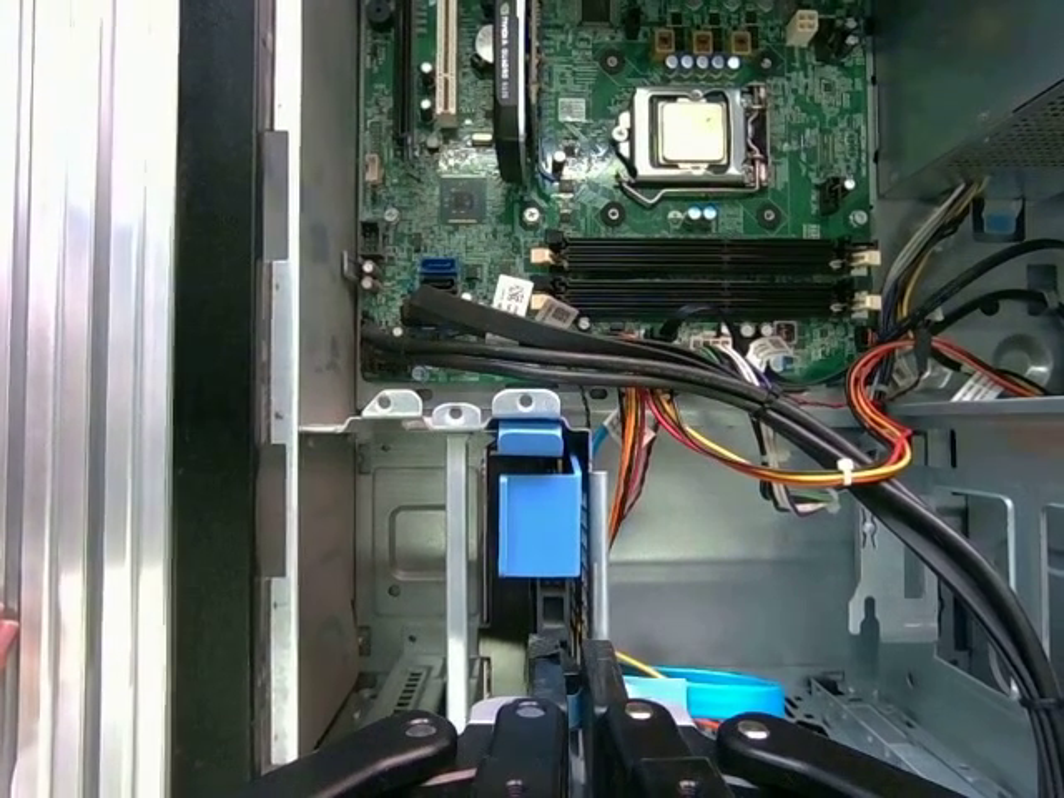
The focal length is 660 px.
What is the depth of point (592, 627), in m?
0.171
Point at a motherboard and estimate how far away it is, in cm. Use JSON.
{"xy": [592, 165], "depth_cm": 31.2}
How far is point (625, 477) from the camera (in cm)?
25.4
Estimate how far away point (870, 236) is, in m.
0.317
